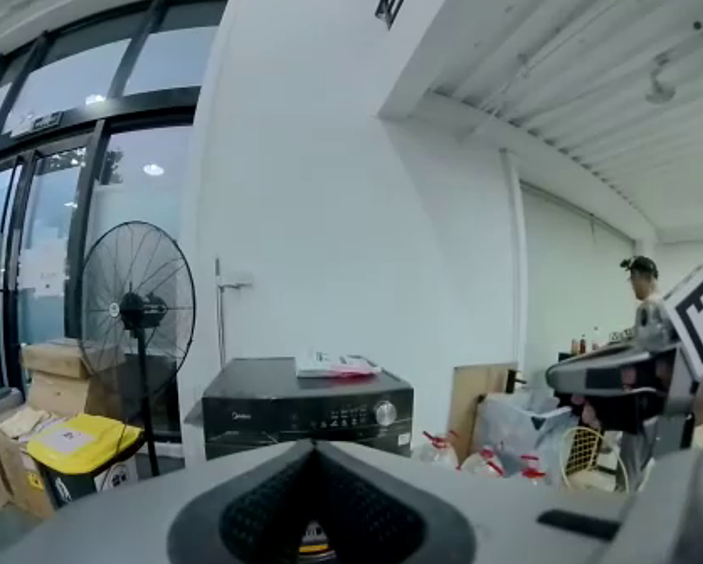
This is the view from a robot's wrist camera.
From where this photo was taken, how far away is pixel (419, 115)? Answer in a sentence.
It's roughly 1.72m from the lens.
If I'm looking through this camera, how far away is pixel (98, 191)? Answer in a sentence.
It's about 1.36m away.
In this picture, how far from the camera is pixel (466, 426)? Answer in a sentence.
It's roughly 1.60m from the lens.
Give me the depth of pixel (216, 282). Tell me briefly.
1.23m.
Camera-to-pixel (375, 339) range? Answer in a sentence.
Its depth is about 1.48m.
How far does pixel (481, 150) lie from the point of view of this shot? Tell me briefly.
About 1.93m.
Say how far pixel (375, 339) is from pixel (419, 115). Answer in a sentence.
It comes to 1.61m.
